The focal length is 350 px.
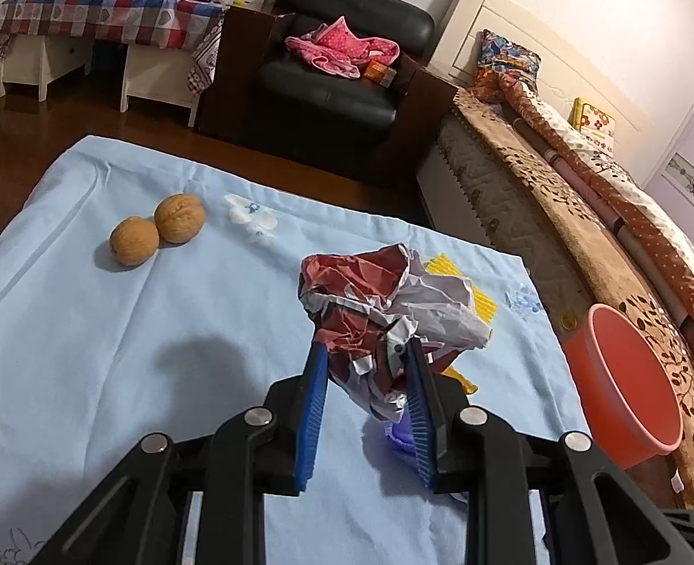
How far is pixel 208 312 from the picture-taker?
0.214m

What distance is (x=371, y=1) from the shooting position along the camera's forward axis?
128.2 cm

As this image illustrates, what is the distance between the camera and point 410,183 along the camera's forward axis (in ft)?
4.611

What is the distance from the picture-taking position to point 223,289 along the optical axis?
23.0cm

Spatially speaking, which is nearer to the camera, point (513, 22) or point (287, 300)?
point (287, 300)

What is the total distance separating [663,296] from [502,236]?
0.449m

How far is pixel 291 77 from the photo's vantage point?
1.094 m

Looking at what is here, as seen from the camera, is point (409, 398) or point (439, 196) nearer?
point (409, 398)

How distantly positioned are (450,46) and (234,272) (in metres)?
1.812

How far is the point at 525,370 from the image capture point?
0.288 metres

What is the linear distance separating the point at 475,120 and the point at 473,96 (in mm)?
450

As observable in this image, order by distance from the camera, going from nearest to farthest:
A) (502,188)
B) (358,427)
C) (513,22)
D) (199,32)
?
1. (358,427)
2. (502,188)
3. (199,32)
4. (513,22)

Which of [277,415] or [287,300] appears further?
[287,300]

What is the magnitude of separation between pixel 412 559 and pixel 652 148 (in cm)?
319.9

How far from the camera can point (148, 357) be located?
17.7cm

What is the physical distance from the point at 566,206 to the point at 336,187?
0.855m

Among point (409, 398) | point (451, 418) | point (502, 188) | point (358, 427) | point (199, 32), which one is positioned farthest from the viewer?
point (199, 32)

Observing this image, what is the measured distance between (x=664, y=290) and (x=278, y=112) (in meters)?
1.331

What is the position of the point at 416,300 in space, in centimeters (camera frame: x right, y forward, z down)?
(3.0, 15.0, 0.8)

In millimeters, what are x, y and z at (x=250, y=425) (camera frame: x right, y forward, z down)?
(-23, 76, 34)

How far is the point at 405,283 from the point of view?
0.153 meters

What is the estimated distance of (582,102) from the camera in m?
1.582

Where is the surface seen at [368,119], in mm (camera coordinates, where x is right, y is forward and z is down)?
(75, 1192, -599)
